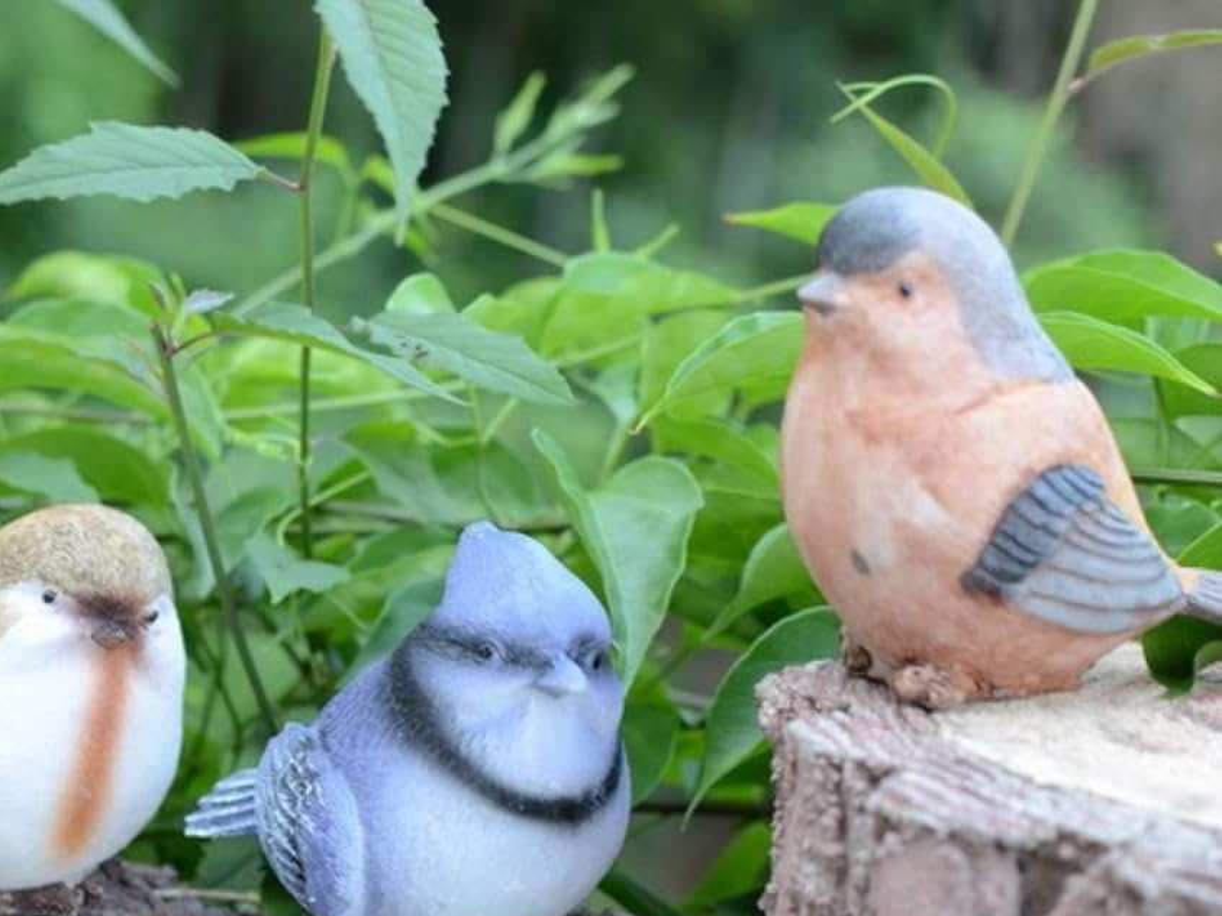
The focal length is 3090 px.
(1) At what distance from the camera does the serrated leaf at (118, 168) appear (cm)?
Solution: 61.9
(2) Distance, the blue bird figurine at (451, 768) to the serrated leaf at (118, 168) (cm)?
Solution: 13.7
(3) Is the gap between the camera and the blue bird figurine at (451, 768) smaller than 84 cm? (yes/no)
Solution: Yes.
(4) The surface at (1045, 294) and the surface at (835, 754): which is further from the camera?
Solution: surface at (1045, 294)
